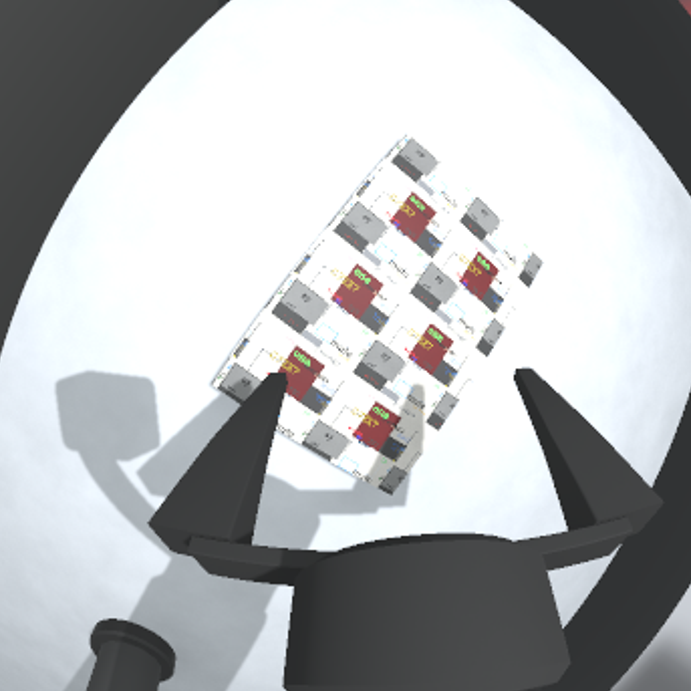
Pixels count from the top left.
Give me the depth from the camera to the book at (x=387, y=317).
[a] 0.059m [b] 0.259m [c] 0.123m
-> b
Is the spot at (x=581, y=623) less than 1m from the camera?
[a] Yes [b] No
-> b
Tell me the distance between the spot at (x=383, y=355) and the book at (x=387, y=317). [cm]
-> 2.7cm.
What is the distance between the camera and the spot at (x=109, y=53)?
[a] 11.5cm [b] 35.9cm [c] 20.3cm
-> b
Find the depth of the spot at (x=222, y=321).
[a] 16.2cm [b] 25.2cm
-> b
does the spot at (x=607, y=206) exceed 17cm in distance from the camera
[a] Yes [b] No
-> a
